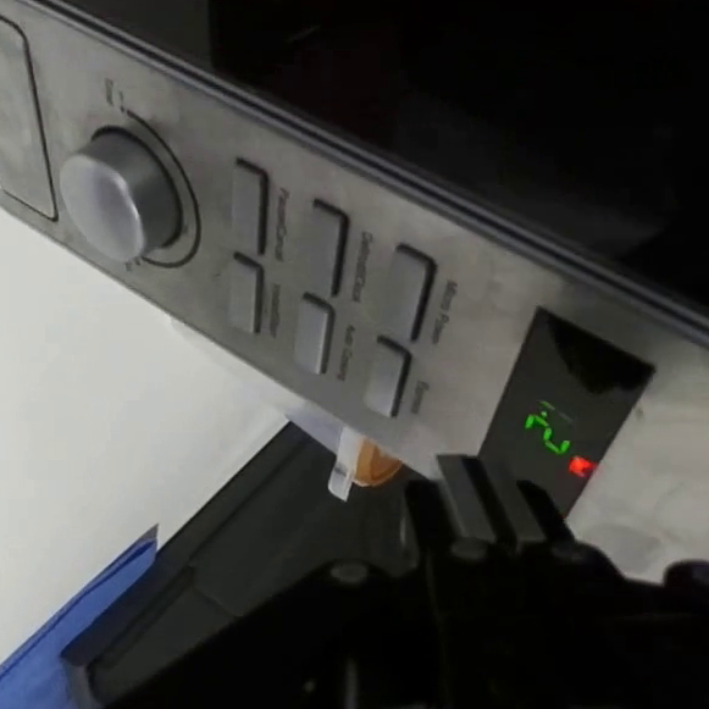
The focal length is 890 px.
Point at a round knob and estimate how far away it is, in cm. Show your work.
Pixel: (120, 198)
Endpoints: (79, 148), (161, 246)
Apparent size = sqrt((161 - 79)^2 + (246 - 148)^2) = 128 px
Real size: about 3.1 cm
Distance from the camera = focal length * real size / apparent size = 890 * 3.1 / 128 = 21.6 cm
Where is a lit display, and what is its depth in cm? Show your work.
Pixel: (565, 400)
Endpoints: (509, 380), (612, 441)
Apparent size = sqrt((612 - 509)^2 + (441 - 380)^2) = 120 px
Real size: about 2.4 cm
Distance from the camera = focal length * real size / apparent size = 890 * 2.4 / 120 = 17.8 cm
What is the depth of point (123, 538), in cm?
56.1
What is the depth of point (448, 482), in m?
0.157
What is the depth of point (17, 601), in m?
0.486
